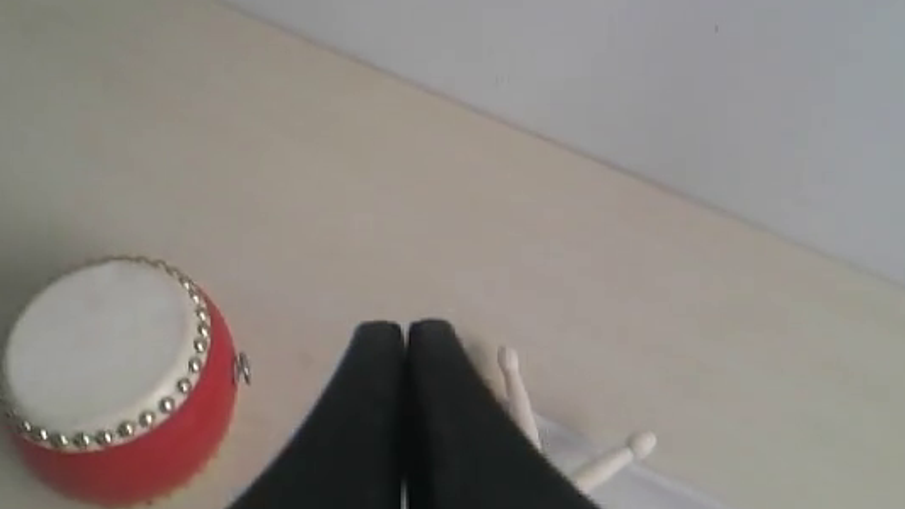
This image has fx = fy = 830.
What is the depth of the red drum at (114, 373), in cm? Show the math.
True span ≈ 14.0 cm
Edge pixels: (61, 279), (178, 486)
Span in pixels = sqrt((178 - 61)^2 + (486 - 279)^2) = 238 px
Depth = focal length * true span / span in pixels = 830 * 14.0 / 238 = 48.8 cm
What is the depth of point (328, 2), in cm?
73.9
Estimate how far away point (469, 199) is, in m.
0.673
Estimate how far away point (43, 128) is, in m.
0.733
